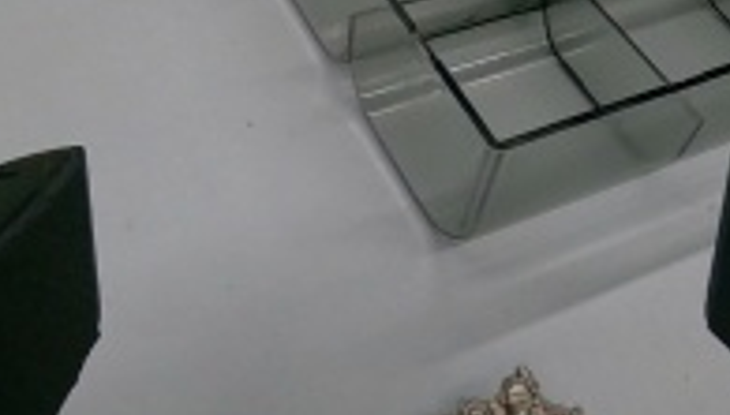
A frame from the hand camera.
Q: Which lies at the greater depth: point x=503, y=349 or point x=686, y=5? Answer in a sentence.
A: Point x=686, y=5 is the more distant one.
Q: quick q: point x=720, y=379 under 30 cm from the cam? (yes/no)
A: Yes
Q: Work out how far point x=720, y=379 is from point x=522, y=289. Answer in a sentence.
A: The distance is about 4.6 cm.
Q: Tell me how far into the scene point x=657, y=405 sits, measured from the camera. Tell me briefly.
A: Looks like 17.4 cm.
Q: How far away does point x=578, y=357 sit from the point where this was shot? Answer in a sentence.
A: Point x=578, y=357 sits about 17.9 cm away.
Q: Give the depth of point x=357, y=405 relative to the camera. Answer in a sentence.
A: Point x=357, y=405 sits about 16.9 cm away.
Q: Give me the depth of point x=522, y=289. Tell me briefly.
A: 18.8 cm from the camera.
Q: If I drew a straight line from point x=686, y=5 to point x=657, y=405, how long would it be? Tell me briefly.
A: approx 13.1 cm
